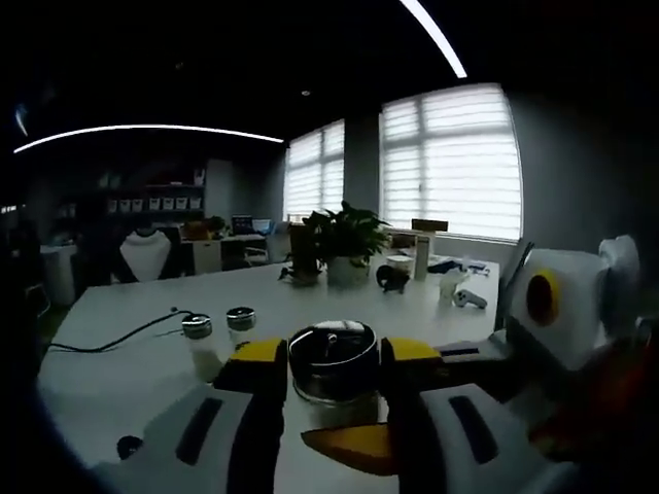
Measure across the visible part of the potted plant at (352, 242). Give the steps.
Actual span ≈ 32.3 cm
Edges: (340, 211), (366, 279)
Apparent span = sqrt((366 - 340)^2 + (279 - 211)^2) = 73 px
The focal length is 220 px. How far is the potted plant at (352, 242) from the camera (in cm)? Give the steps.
Depth = focal length * actual span / apparent span = 220 * 32.3 / 73 = 97.3 cm
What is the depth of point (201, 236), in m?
2.511
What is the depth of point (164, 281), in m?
0.778
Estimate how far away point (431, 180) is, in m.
2.192
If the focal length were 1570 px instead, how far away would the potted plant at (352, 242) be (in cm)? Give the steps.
Depth = focal length * actual span / apparent span = 1570 * 32.3 / 73 = 694.7 cm
